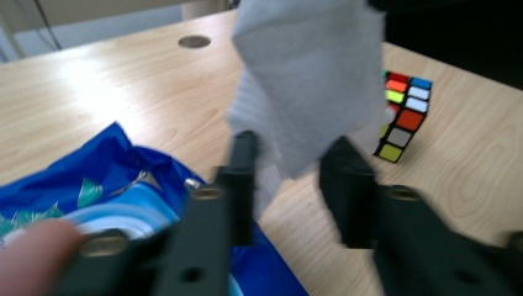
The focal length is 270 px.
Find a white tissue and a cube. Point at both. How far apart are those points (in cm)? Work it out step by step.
White tissue: pixel (310, 100), depth ≈ 10.9 cm
Cube: pixel (407, 89), depth ≈ 22.4 cm
Gap in the image plane ≈ 10.7 cm
Depth gap = 22.4 - 10.9 = 11.5 cm
Distance = sqrt(gap in the image plane^2 + depth gap^2) = sqrt(10.7^2 + 11.5^2) = 15.7 cm
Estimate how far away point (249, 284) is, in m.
0.136
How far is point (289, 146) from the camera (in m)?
0.108
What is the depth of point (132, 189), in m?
0.169
